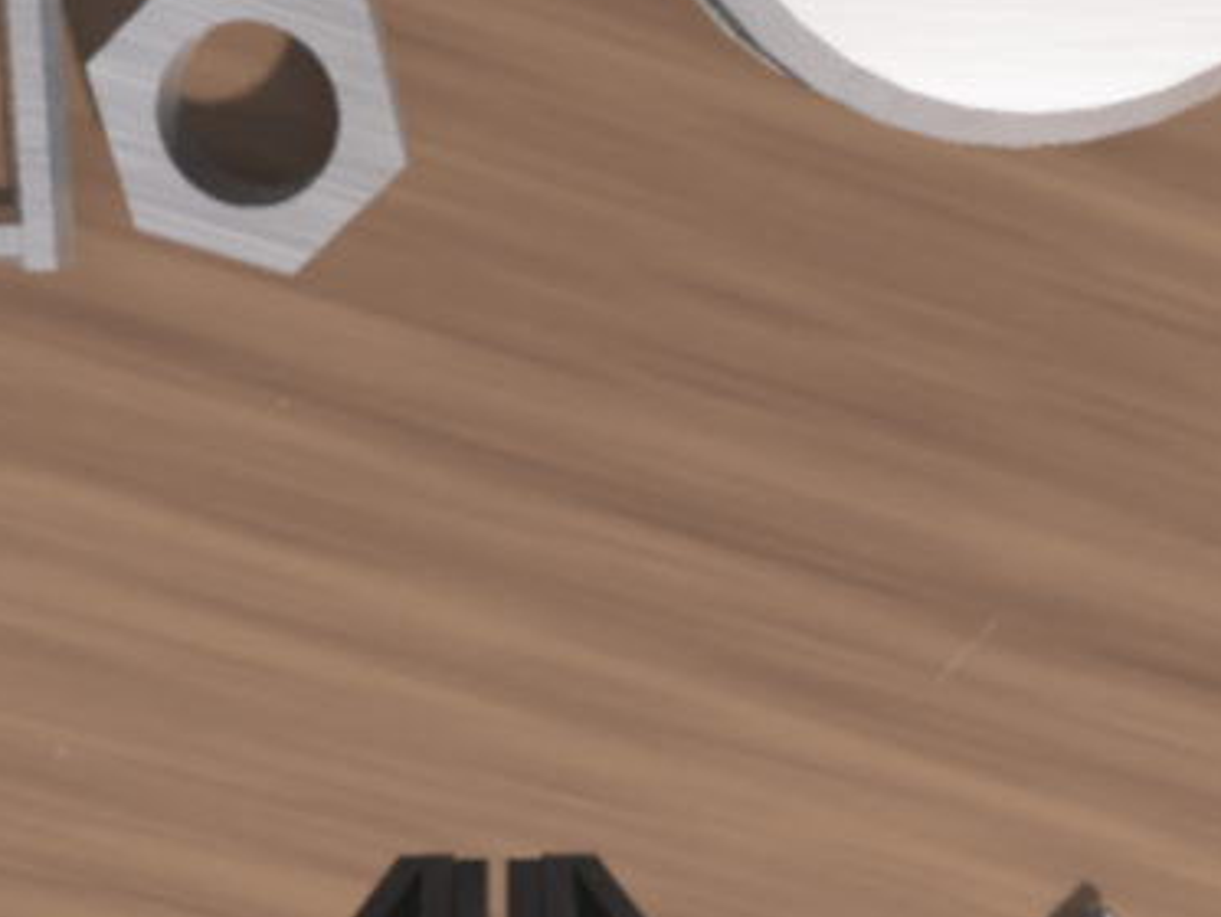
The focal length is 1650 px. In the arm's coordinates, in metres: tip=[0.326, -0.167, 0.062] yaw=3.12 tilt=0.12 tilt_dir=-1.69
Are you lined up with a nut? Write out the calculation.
Nut: pixel (168, 149)
Going straight down, the gripper lands at: (483, 402)
Offset right in the picture: about -0.036 m
Offset up in the picture: about 0.034 m
Picture right, in the arm's axes = (cos(yaw), sin(yaw)) = (cos(3.12), sin(3.12)) = (-1.000, 0.022)
Picture up, in the arm's axes = (-sin(yaw), cos(yaw)) = (-0.022, -1.000)
Move = offset right * picture right + offset up * picture up = -0.036 * (-1.000, 0.022) + 0.034 * (-0.022, -1.000) = (0.035, -0.035) m
Target = tip + move = (0.326, -0.167) + (0.035, -0.035) = (0.361, -0.202) m
Length of the move = sqrt(0.035^2 + (-0.035)^2) = 0.049 m
Lined up (within 0.02 m)? 0.049 >= 0.02, so no
